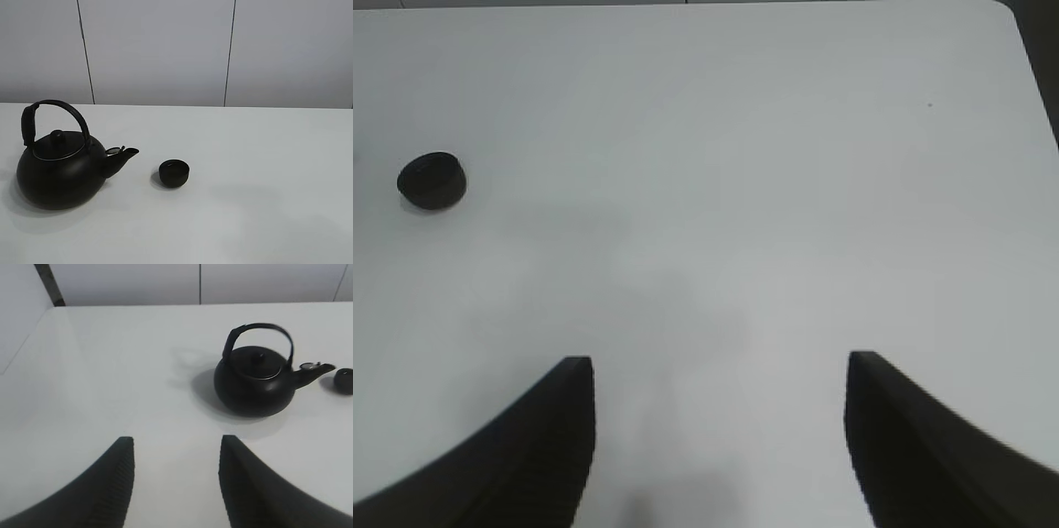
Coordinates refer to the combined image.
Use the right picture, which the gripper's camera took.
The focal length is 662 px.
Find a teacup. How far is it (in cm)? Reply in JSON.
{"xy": [431, 183], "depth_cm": 43.5}
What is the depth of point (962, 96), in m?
0.504
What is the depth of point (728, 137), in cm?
48.6
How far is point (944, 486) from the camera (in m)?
0.079
